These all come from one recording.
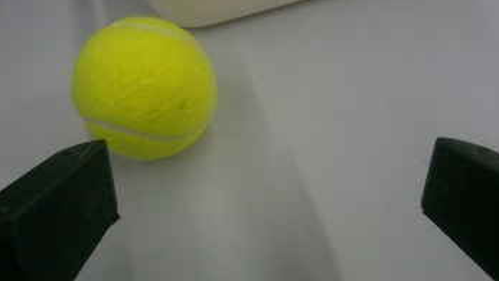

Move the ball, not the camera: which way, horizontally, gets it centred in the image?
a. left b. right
b
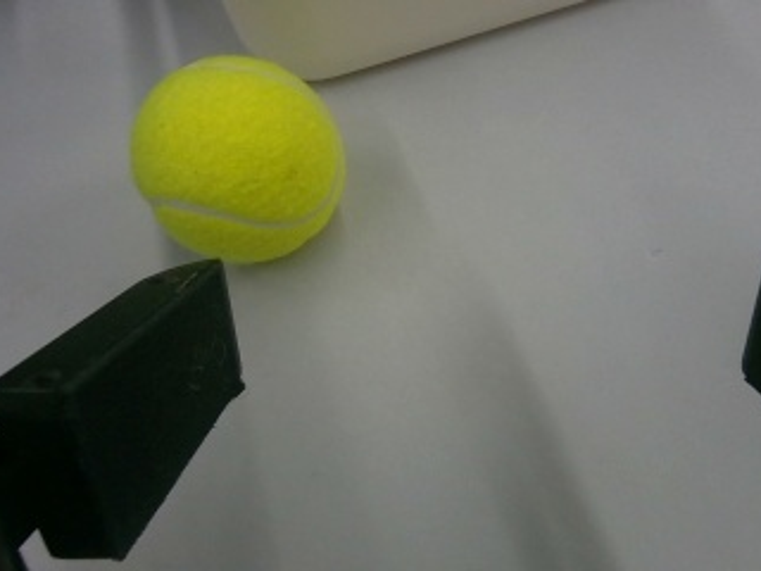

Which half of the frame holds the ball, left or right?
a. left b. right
a
